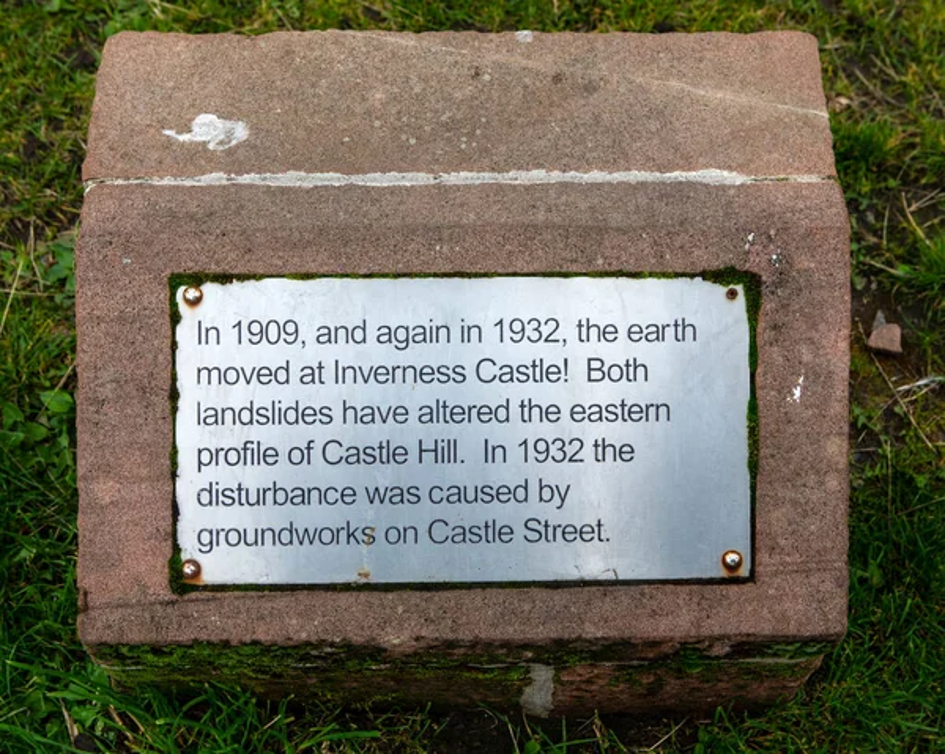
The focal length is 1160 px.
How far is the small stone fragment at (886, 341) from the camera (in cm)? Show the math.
Opposite edges: (867, 340), (901, 340)
Actual size ≈ 2.3 cm
Size in the image = 901 - 867 = 34 px
Distance = focal length · actual size / size in the image = 1160 · 2.3 / 34 = 78.5 cm
